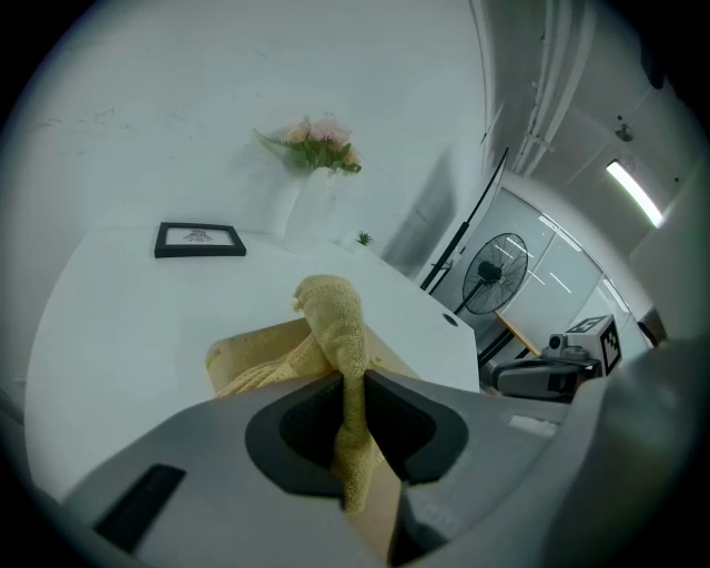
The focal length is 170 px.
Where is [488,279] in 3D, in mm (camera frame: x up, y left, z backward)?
(58, -1231, -1281)

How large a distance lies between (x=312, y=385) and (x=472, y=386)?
14.10 inches

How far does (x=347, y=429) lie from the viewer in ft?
0.296

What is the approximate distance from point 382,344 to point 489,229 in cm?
295.1

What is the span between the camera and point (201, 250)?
215 mm

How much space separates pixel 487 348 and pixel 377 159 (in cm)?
269.7

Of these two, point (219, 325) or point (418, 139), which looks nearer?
point (219, 325)

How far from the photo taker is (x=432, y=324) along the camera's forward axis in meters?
0.427

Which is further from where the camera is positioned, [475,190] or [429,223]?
[475,190]

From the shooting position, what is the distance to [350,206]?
1.862ft

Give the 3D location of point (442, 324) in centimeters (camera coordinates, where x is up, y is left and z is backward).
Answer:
(-11.9, -26.8, -46.4)

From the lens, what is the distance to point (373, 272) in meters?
0.552

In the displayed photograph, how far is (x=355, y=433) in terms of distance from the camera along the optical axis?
3.49 inches

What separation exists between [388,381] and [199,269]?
11.20 inches

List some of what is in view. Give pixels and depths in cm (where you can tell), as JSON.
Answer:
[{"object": "yellow cloth", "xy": [332, 315], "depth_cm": 11.5}, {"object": "standing fan", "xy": [493, 273], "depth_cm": 124.8}, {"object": "white table", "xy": [112, 332]}, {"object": "tan book", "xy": [240, 356], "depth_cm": 10.4}]

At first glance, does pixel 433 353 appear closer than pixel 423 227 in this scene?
Yes

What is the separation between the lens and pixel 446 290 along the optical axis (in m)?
2.503

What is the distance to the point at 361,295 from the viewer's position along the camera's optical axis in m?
0.376
